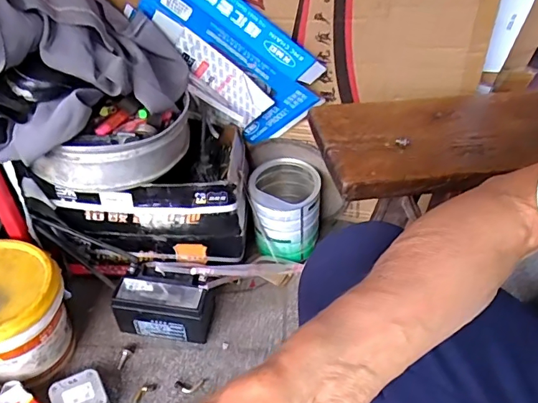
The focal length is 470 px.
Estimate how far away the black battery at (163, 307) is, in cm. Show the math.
Edges: (111, 298), (214, 313)
Actual size ≈ 17.3 cm
Apparent size = √((214 − 111)² + (313 − 298)²) = 104 px
Depth = focal length × actual size / apparent size = 470 × 17.3 / 104 = 78.2 cm
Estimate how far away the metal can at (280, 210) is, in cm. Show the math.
Edges: (284, 157), (284, 261)
Actual size ≈ 19.7 cm
Apparent size = 261 − 157 = 104 px
Depth = focal length × actual size / apparent size = 470 × 19.7 / 104 = 89.0 cm
